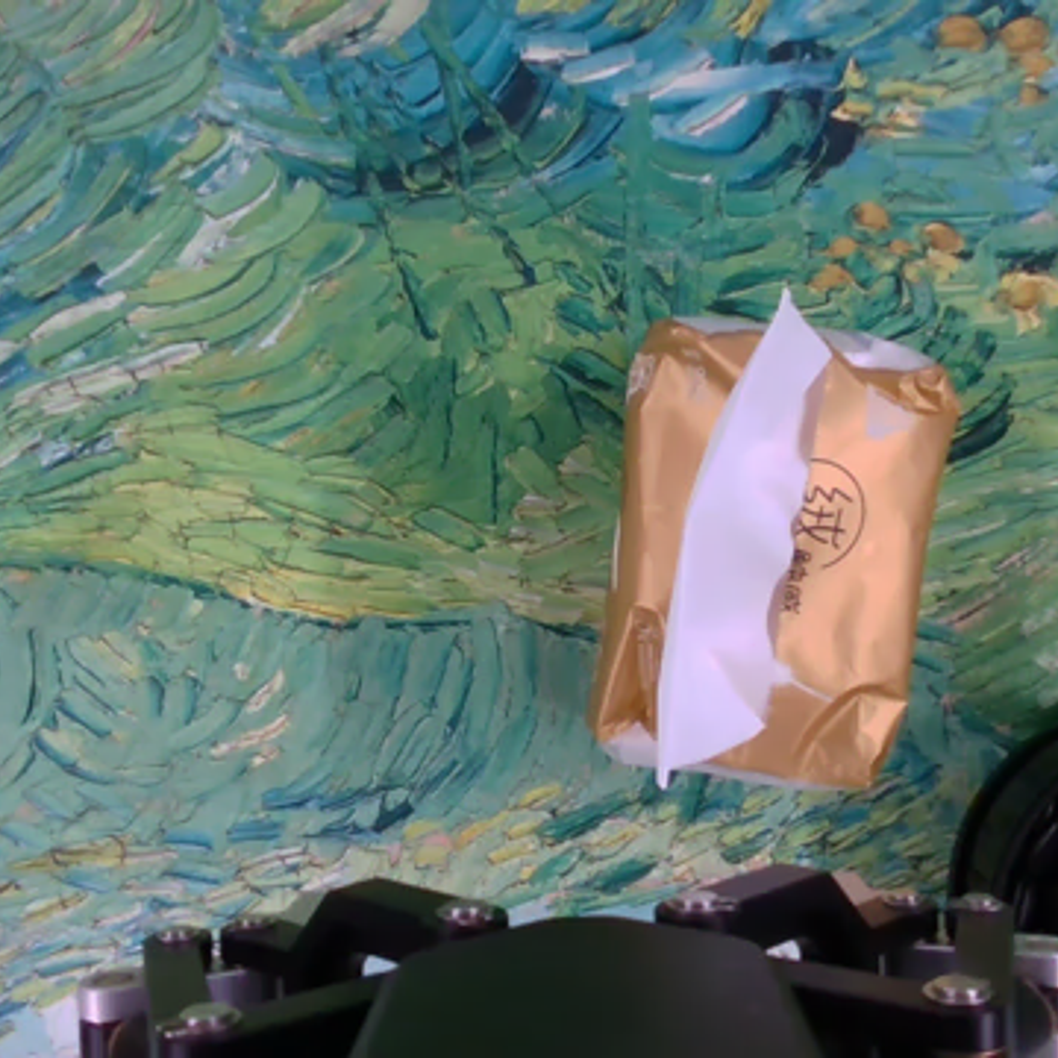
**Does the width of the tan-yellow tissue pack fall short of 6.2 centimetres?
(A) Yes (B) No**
(B) No

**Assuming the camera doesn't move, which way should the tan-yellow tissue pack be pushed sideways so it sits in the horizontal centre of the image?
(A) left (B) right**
(A) left

